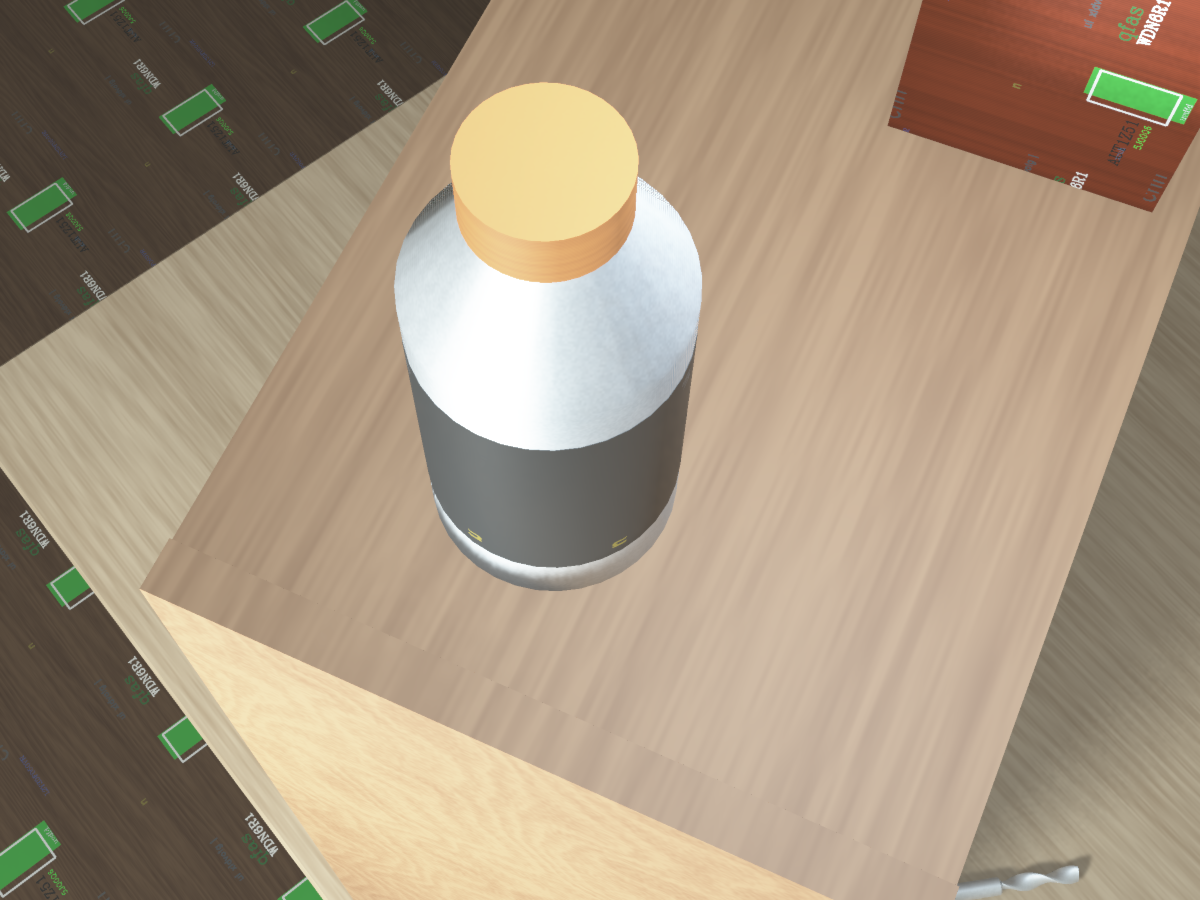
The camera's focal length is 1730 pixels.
Input: what depth is the surface at (975, 897) at
Round it.
Output: 93cm
Input: Which one is closer up, the bottle located at (550, 340) or the surface at (522, 24)?
Output: The bottle located at (550, 340)
Input: In the actual world, the surface at (1065, 188) is how far from the bottle located at (550, 340)? Round it.
Output: 19cm
Input: How do the surface at (1065, 188) and the surface at (57, 823) compare, which is closer to the camera?
Output: The surface at (1065, 188)
Input: Need depth of the surface at (586, 54) from the camera. Round it.
Output: 44cm
Input: depth from camera for the surface at (1114, 850)
Round it.
Output: 95cm
